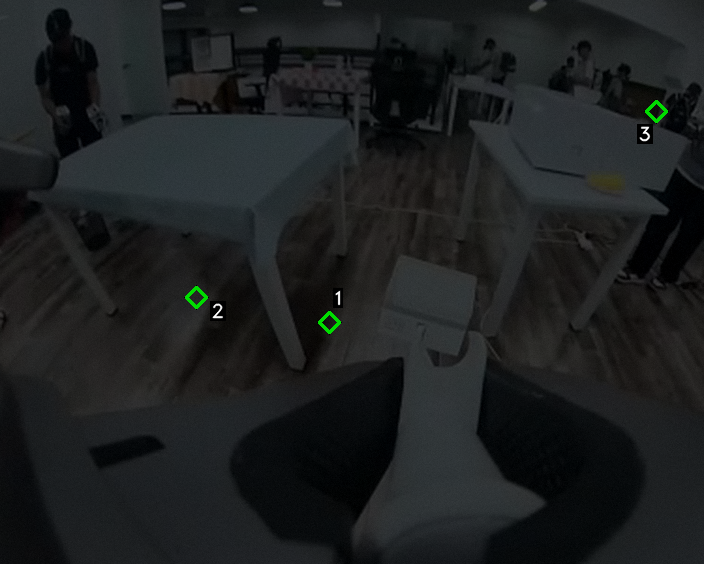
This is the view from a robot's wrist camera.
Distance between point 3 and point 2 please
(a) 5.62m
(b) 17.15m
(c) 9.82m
a
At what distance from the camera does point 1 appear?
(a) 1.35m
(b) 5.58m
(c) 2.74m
a
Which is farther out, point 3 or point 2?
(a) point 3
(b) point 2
a
